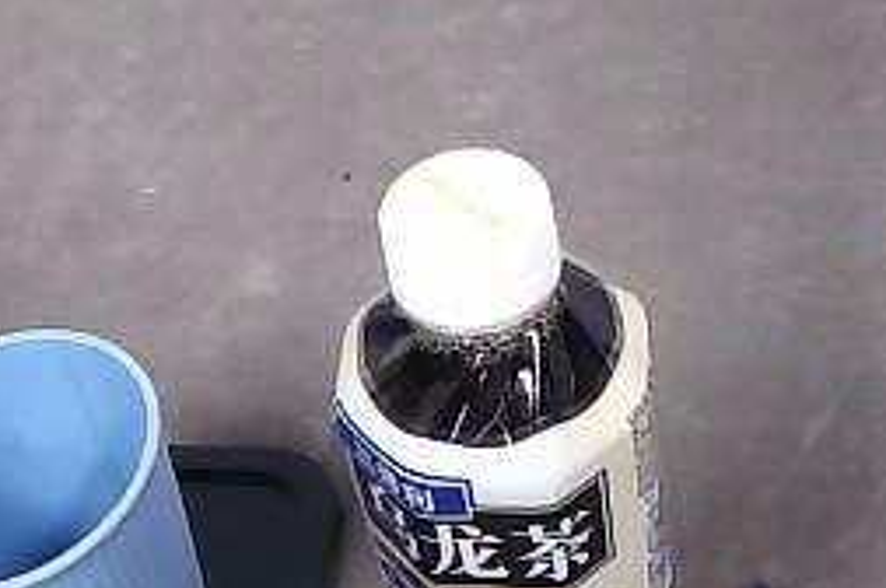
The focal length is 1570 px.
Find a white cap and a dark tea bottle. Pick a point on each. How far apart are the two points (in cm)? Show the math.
White cap: at (471, 236), depth ≈ 26.9 cm
Dark tea bottle: at (495, 418), depth ≈ 28.0 cm
Offset in the image plane ≈ 3.3 cm
Depth offset = 28.0 − 26.9 = 1.1 cm
Distance = √(offset in the image plane² + depth offset²) = √(3.3² + 1.1²) = 3.5 cm
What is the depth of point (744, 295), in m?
0.510
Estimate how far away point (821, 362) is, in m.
0.484
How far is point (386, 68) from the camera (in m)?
0.633
